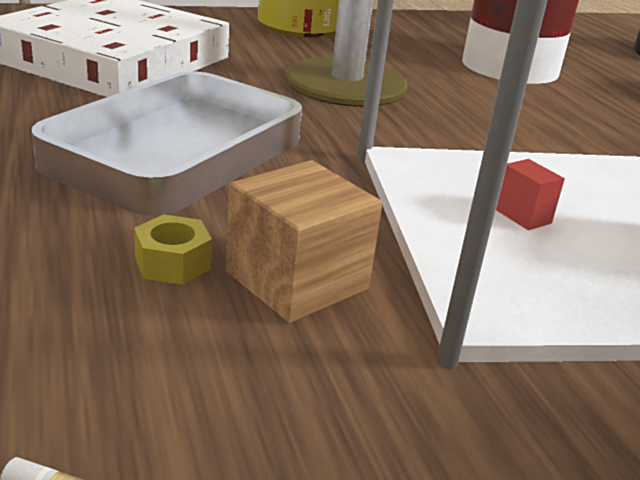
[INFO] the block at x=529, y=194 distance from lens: 399 mm.
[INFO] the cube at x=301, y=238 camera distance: 308 mm.
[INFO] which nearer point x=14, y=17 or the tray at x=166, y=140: The tray at x=166, y=140.
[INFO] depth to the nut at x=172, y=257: 339 mm.
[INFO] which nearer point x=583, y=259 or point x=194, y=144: Point x=583, y=259.
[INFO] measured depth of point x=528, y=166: 409 mm.
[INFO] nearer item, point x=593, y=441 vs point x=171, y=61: Point x=593, y=441.
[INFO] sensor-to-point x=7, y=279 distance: 337 mm.
